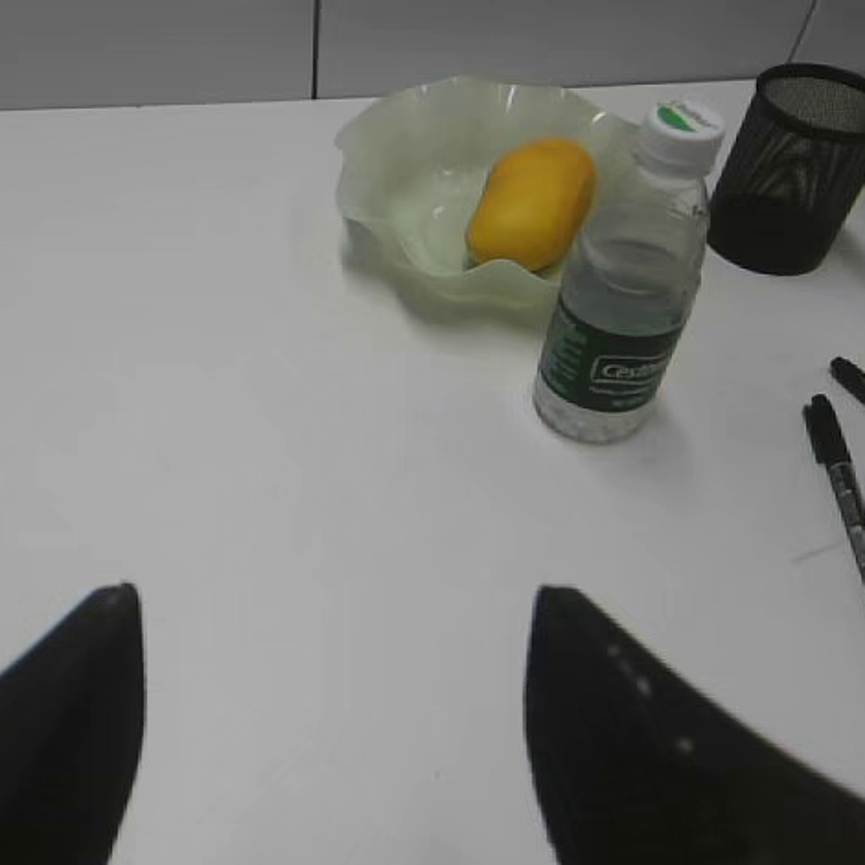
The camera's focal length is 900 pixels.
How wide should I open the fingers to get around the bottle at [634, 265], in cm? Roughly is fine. Roughly 6 cm
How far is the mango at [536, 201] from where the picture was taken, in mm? Roughly 535 mm
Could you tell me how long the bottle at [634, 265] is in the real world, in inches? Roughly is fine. Roughly 7 in
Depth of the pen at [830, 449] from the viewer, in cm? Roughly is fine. Roughly 46 cm
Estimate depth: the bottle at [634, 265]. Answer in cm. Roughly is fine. Roughly 40 cm
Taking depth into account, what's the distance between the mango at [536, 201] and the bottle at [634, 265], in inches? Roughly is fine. Roughly 6 in
